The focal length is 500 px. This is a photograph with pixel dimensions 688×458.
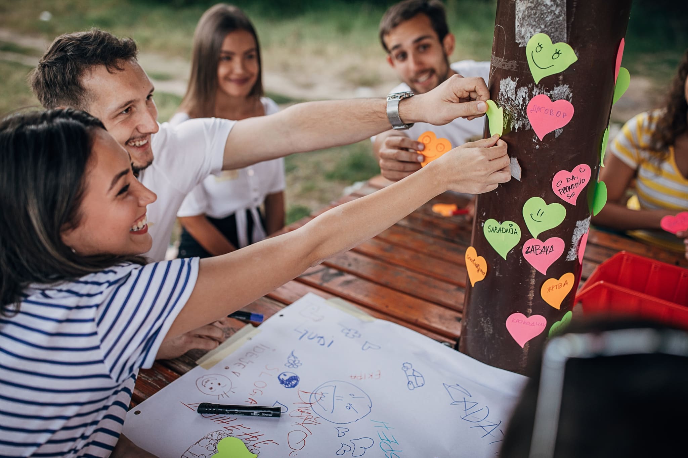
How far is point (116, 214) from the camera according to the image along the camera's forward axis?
88cm

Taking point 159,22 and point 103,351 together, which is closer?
point 103,351

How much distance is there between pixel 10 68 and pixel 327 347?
277 inches

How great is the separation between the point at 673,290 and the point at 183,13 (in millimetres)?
8934

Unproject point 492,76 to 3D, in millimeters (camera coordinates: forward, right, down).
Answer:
(959, 282, -290)

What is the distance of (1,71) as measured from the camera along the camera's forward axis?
6.26m

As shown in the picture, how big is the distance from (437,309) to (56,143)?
3.22ft

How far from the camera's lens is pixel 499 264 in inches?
40.4

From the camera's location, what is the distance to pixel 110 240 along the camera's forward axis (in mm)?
901

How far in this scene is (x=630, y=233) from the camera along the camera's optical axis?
6.60 ft

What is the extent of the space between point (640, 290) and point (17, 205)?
1.47 m

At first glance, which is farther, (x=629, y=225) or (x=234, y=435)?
(x=629, y=225)

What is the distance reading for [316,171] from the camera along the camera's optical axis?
14.5 ft

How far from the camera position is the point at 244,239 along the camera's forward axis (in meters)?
2.37

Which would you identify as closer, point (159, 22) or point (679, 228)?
point (679, 228)

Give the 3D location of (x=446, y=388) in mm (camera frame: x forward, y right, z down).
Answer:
(1064, 216, 337)

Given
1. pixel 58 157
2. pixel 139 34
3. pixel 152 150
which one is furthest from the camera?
pixel 139 34

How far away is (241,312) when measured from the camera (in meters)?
1.29

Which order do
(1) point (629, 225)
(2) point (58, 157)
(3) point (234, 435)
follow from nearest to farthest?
(2) point (58, 157) → (3) point (234, 435) → (1) point (629, 225)

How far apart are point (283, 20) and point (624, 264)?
7781 mm

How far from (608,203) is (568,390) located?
1730 millimetres

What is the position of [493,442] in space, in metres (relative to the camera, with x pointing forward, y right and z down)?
(0.94, 0.28, 0.40)

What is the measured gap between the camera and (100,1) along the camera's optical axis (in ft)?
29.3
